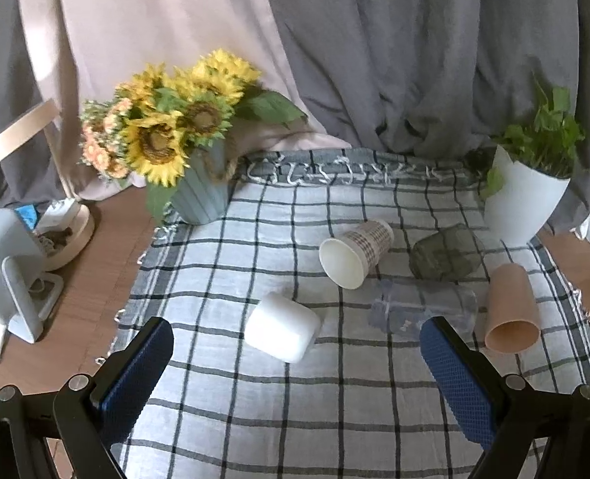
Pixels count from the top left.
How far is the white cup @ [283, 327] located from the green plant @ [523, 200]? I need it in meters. 0.393 m
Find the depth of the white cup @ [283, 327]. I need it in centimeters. 30.1 cm
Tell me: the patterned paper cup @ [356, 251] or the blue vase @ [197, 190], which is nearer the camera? the patterned paper cup
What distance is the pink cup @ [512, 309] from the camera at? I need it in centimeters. 27.8 cm
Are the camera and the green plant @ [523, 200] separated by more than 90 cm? nope
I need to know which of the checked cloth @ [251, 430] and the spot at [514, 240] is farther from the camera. the spot at [514, 240]
